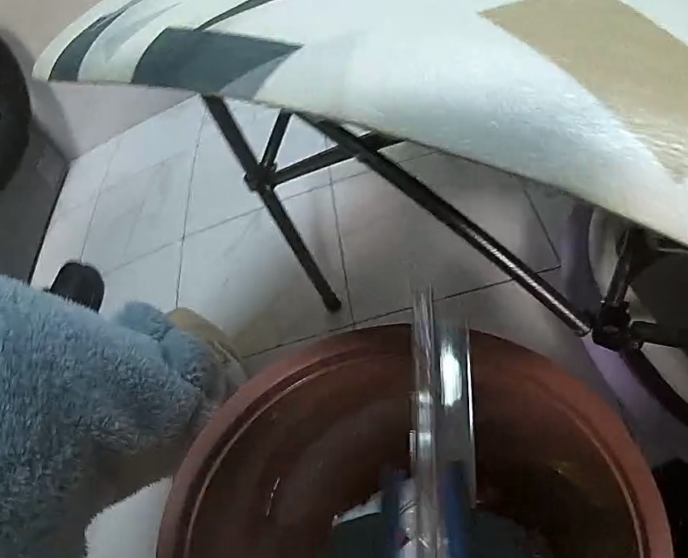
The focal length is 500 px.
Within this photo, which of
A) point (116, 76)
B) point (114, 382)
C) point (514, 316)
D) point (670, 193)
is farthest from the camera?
point (514, 316)

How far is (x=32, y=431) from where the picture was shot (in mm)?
248

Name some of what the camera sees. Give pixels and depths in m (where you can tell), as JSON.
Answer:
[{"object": "clear package", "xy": [440, 423]}, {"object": "brown bin", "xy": [614, 455], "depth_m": 0.191}]

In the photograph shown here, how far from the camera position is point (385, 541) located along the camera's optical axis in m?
0.085

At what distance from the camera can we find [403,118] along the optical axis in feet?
0.427

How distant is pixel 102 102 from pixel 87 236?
1.446 feet

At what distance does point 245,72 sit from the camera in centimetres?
17.2

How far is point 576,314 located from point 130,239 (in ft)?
3.024

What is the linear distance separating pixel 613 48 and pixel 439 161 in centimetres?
73.2

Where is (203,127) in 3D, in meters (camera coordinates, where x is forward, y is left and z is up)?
(1.160, 0.353, 0.379)

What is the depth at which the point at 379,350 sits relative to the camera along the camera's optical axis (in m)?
0.261

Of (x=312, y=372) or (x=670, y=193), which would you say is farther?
(x=312, y=372)

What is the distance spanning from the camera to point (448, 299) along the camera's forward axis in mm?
666

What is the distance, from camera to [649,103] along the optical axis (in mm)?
99

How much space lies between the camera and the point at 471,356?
0.242 m

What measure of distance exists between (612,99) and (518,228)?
628 mm

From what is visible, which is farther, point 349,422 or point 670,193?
point 349,422

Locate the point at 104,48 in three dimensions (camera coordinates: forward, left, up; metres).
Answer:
(0.269, 0.157, 0.152)
